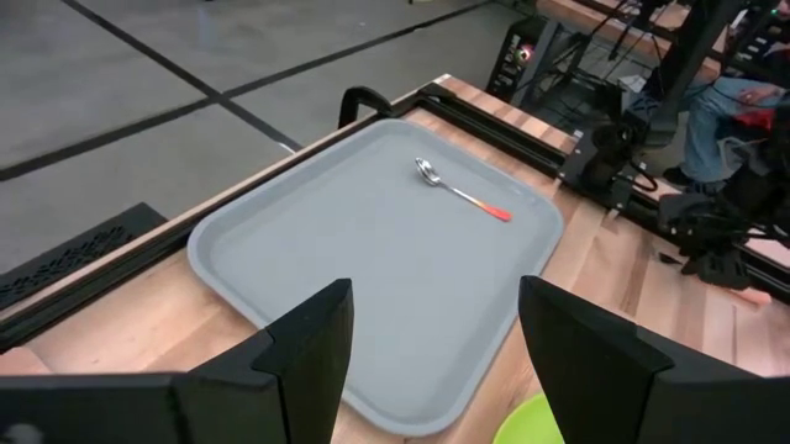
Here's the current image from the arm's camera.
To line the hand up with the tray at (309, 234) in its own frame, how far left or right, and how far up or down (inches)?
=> left by 5.1, down by 5.3
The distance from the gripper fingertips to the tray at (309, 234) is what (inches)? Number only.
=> 17.1
